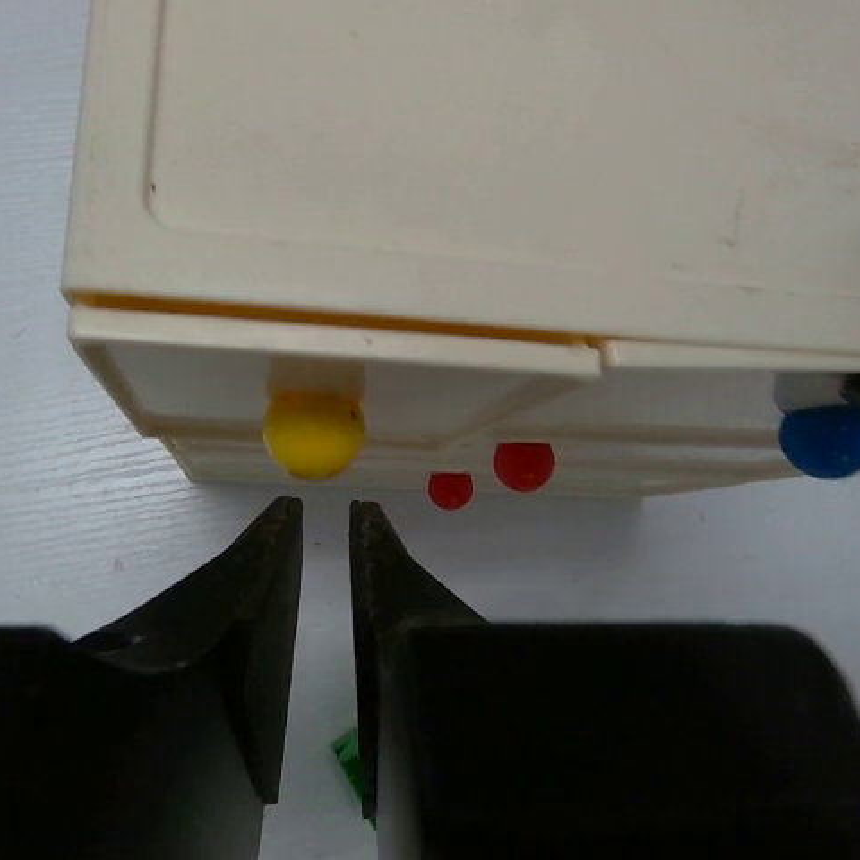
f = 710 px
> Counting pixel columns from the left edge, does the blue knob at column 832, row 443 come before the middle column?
no
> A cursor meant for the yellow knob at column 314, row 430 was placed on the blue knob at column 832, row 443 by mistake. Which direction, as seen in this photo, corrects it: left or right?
left
